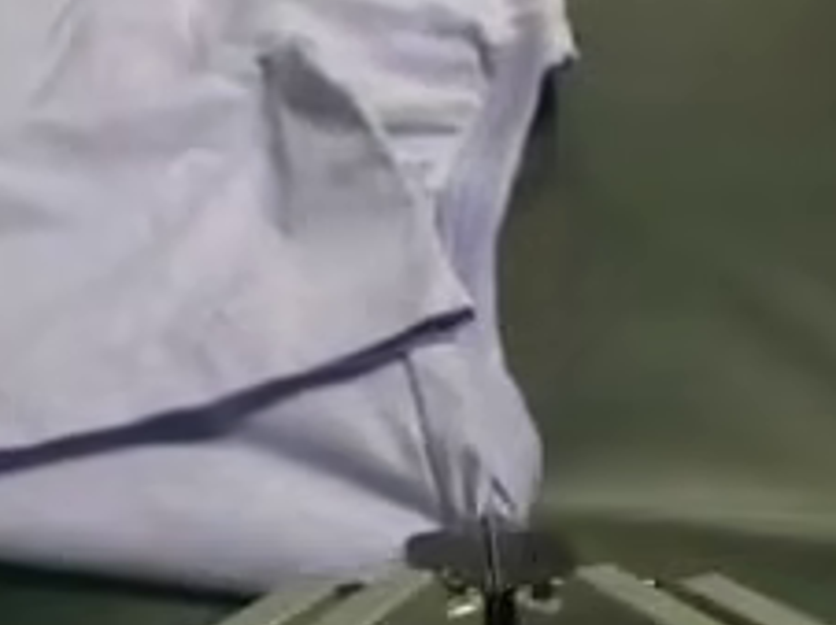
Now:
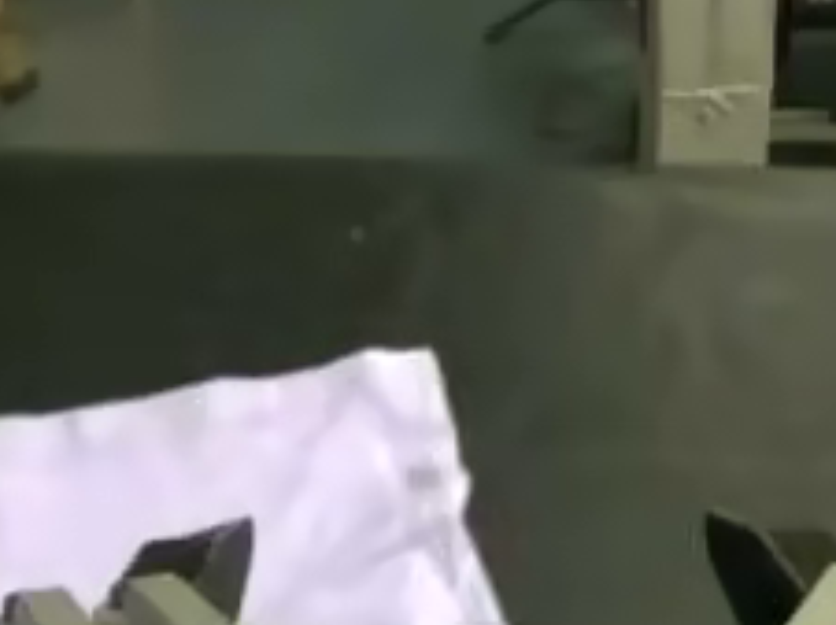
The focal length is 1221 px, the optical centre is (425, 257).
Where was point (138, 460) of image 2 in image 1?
out of view
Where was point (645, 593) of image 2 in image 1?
out of view
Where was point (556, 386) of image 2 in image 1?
out of view
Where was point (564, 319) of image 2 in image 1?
out of view
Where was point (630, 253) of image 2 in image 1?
out of view
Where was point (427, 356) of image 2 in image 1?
out of view
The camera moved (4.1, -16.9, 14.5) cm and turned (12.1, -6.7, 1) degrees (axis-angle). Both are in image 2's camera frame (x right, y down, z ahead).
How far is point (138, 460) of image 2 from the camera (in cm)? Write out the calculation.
Same point in image 1: out of view, so can't triangulate
Depth: about 38.3 cm
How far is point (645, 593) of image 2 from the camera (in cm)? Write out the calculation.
Same point in image 1: out of view, so can't triangulate
Depth: about 32.8 cm
